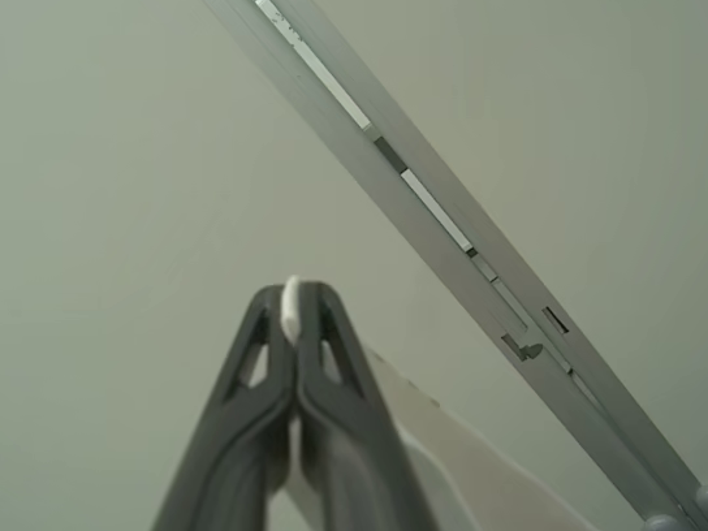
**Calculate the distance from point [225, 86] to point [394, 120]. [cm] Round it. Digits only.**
14

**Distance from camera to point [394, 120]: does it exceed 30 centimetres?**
yes

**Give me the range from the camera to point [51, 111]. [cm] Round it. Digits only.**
54

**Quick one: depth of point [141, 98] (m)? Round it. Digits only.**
0.52

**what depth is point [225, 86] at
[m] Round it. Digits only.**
0.50

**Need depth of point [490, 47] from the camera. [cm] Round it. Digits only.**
47

